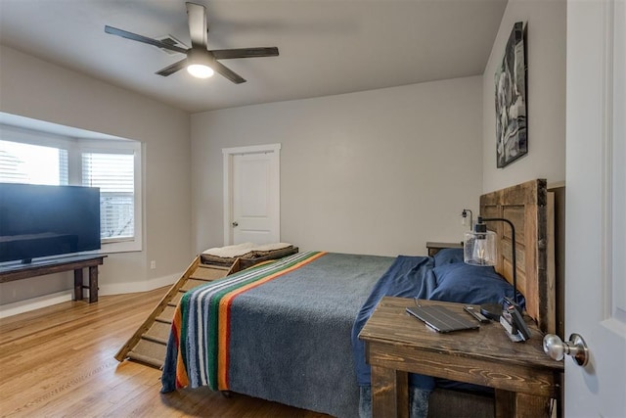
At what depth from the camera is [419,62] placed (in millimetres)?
3031

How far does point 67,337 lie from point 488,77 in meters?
4.68

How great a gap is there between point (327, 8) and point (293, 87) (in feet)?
4.95

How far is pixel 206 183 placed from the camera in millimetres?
4719

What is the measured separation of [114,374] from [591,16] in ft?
9.79

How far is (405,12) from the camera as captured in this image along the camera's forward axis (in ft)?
7.41

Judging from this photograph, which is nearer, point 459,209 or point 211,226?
point 459,209

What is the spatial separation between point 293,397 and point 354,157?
287 cm

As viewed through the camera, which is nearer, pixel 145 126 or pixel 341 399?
pixel 341 399

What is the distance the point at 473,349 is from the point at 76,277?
4380mm

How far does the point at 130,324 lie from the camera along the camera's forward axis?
303 centimetres

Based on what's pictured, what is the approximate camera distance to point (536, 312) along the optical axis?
1189 mm

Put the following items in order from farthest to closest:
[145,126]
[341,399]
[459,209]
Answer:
[145,126], [459,209], [341,399]

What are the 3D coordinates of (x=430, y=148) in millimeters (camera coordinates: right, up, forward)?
(1390, 715, 3514)

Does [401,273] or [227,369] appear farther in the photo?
[401,273]

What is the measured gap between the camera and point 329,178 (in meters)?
3.97

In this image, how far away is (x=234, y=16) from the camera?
2271mm

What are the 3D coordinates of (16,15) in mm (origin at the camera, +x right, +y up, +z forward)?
(-2292, 1495, 2301)

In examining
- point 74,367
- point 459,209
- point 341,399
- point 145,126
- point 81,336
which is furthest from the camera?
point 145,126

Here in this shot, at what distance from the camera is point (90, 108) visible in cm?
348

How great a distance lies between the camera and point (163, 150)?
4.38m

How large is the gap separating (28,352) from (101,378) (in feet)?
2.93

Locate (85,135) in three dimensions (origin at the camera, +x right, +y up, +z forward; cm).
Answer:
(-284, 92, 372)
